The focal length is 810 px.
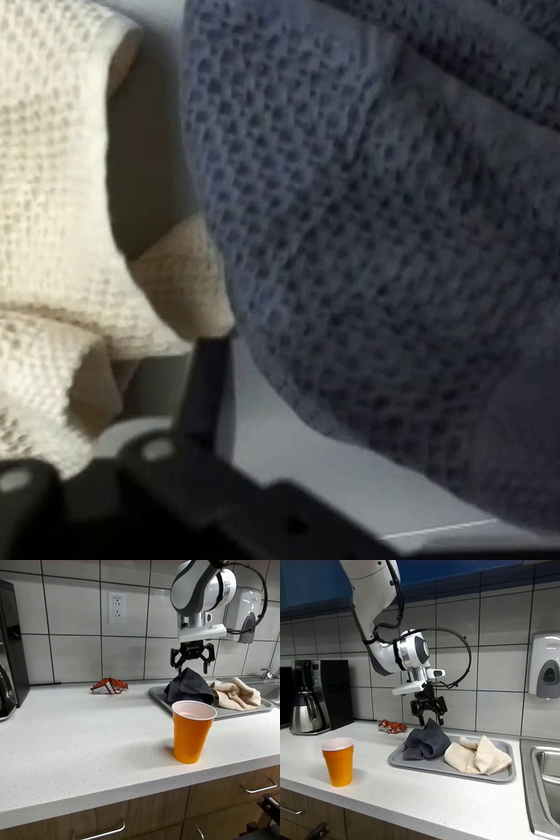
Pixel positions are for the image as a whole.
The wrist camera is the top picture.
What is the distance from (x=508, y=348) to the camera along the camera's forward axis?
0.17 meters

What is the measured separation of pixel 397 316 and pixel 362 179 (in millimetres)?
30

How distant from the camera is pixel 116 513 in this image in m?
0.11

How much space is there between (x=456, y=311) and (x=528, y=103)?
6.4 cm

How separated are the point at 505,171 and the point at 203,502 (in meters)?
0.10

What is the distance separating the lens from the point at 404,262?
0.553ft

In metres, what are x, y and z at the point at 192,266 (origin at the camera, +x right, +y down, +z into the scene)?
(-0.028, -0.004, 0.261)

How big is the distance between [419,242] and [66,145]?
0.11 meters

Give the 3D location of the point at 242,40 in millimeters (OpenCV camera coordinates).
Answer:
(-8, -51, 173)

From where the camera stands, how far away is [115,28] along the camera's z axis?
22.1 centimetres

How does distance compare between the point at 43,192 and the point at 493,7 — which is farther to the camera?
the point at 43,192

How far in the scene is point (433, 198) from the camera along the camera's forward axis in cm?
16.8

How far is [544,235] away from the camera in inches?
6.63

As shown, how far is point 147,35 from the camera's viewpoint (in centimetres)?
24.7

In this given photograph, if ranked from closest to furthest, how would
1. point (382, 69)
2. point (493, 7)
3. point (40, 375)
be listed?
point (382, 69), point (493, 7), point (40, 375)

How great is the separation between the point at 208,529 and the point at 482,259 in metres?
0.09

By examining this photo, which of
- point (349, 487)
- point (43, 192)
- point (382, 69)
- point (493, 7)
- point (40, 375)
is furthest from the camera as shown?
point (349, 487)

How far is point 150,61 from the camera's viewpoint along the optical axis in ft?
0.82

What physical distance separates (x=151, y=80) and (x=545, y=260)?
13.9cm

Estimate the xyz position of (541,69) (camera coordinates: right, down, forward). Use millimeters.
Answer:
(64, -52, 198)

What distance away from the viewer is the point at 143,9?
24.4cm

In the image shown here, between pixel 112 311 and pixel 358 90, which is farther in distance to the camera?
pixel 112 311

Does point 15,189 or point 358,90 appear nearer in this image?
point 358,90
